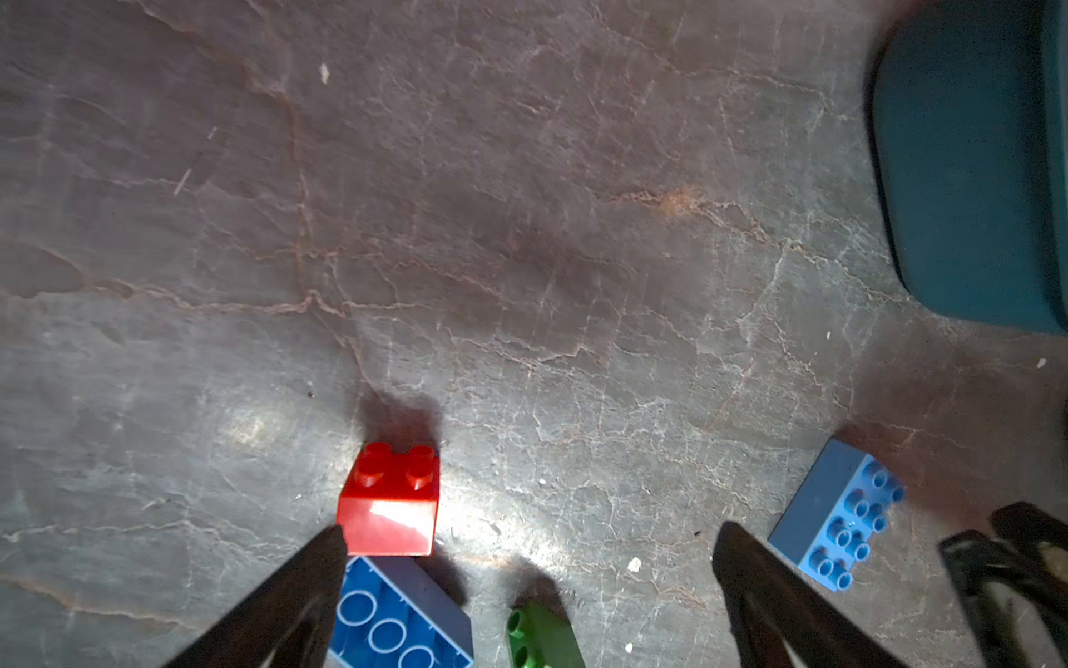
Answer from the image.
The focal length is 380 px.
Query: If a robot misplaced the red lego located at x=387, y=504 onto the blue brick located at x=847, y=495's location, which direction in the image fixes it, left or right? Return JSON.
Result: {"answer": "left"}
Query: In image coordinates where x increases rightward, what sign, negative or positive, does the horizontal displacement from the red lego located at x=387, y=504 to the blue brick located at x=847, y=495 have? Return JSON.
Result: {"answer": "positive"}
